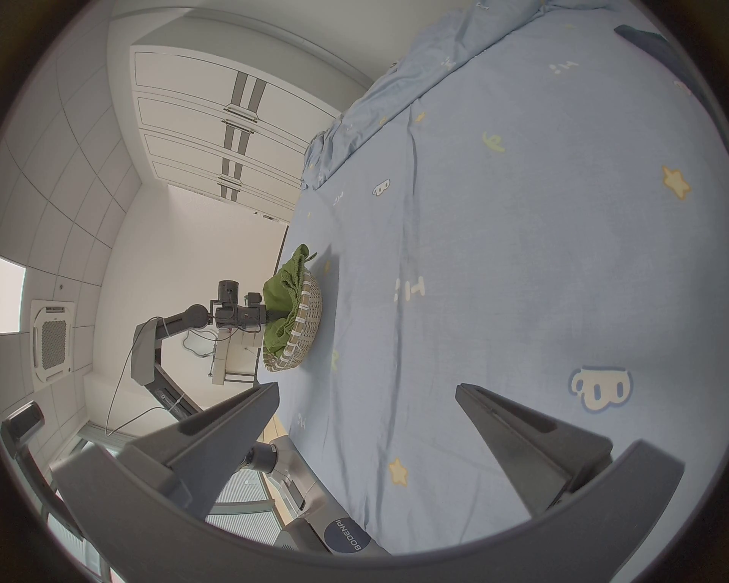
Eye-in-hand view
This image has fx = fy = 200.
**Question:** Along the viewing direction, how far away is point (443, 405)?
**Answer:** approx. 18.0 centimetres

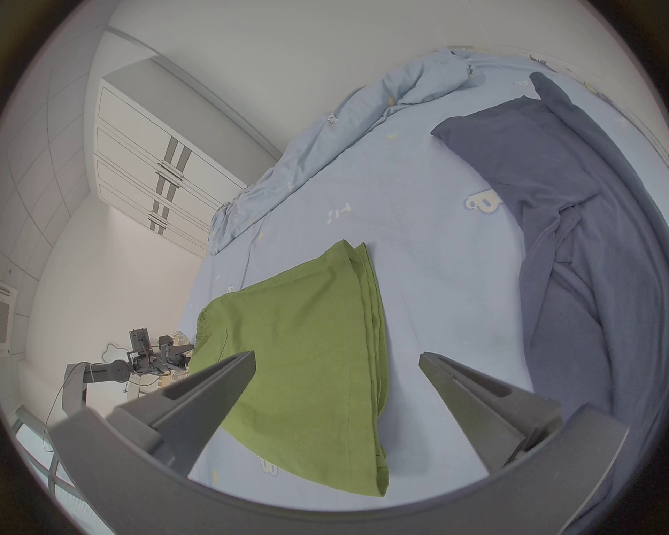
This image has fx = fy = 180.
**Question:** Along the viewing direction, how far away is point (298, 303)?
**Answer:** approx. 24.8 centimetres

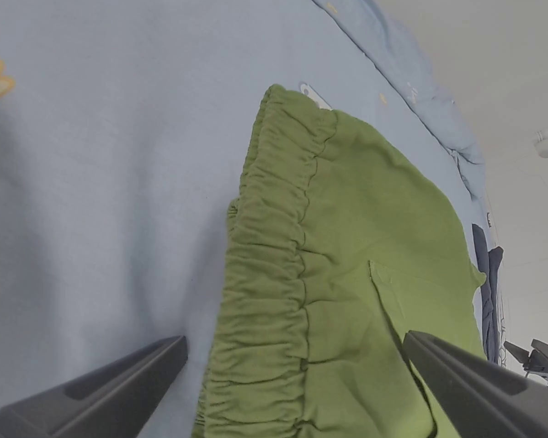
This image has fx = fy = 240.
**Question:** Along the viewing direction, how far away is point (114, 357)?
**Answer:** approx. 6.8 centimetres

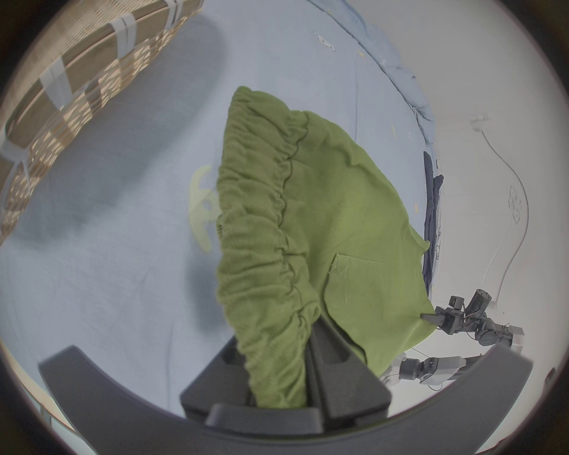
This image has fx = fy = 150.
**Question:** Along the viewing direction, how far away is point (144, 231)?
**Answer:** approx. 7.1 centimetres

